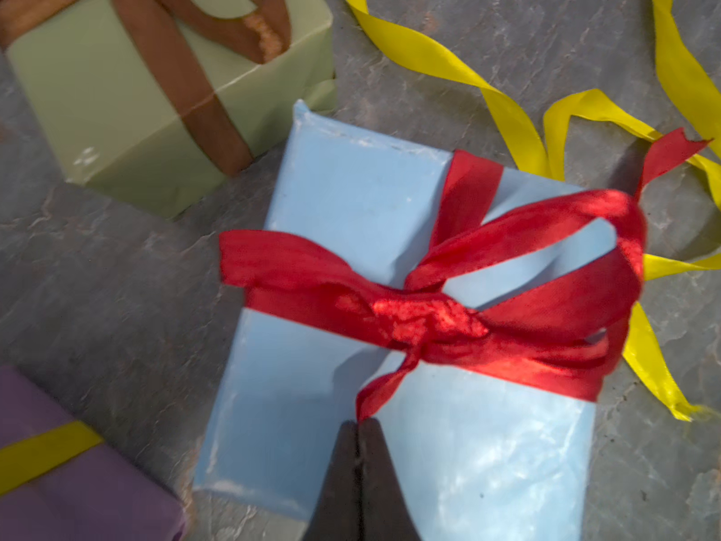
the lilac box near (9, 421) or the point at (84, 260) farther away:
point at (84, 260)
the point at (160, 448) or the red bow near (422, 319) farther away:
point at (160, 448)
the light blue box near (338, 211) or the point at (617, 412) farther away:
point at (617, 412)
